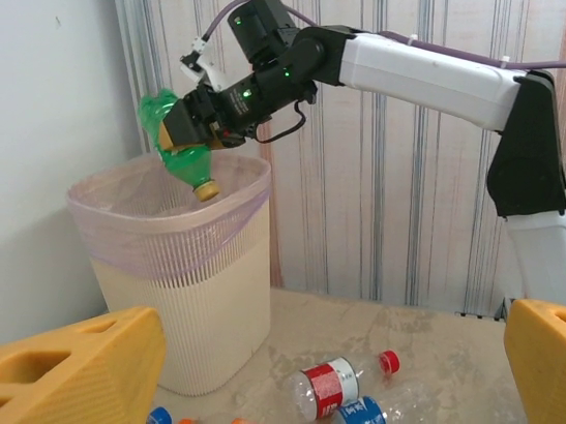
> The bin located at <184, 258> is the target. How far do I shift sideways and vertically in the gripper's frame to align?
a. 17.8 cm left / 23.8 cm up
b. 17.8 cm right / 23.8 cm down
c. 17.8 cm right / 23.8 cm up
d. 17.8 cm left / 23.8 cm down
d
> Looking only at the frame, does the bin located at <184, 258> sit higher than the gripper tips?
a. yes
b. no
a
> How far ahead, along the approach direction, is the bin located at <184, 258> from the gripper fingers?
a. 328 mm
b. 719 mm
a
